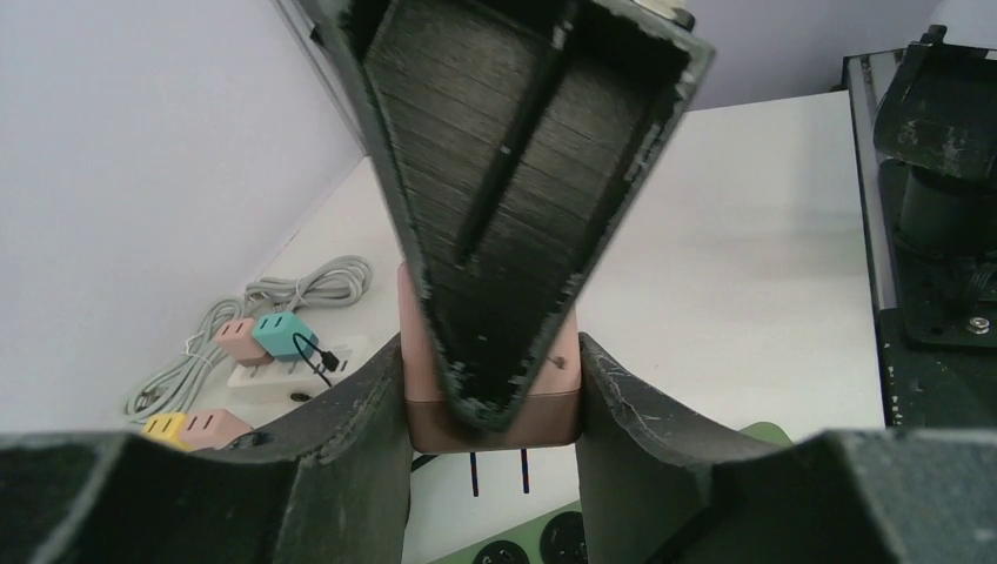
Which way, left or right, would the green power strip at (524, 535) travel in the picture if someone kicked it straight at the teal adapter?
Left
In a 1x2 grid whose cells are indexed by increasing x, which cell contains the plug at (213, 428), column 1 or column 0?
Column 0
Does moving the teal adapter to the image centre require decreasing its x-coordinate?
No
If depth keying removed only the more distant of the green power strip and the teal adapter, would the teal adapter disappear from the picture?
Yes
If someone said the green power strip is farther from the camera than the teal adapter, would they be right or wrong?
Wrong
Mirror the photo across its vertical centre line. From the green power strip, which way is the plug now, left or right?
Right
